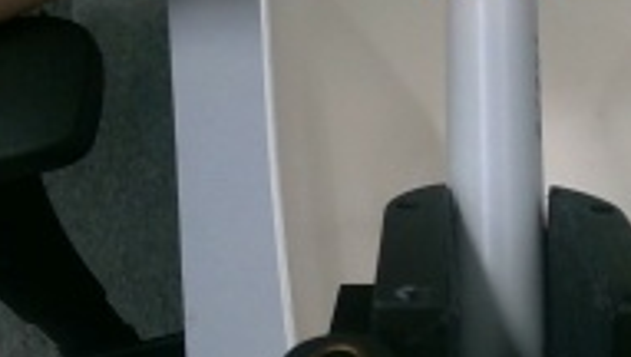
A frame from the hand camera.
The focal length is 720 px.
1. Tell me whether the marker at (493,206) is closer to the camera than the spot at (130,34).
Yes.
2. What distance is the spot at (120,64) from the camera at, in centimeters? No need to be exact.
~136 cm.
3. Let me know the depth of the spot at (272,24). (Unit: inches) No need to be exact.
~7 in.
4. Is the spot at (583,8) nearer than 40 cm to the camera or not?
Yes.
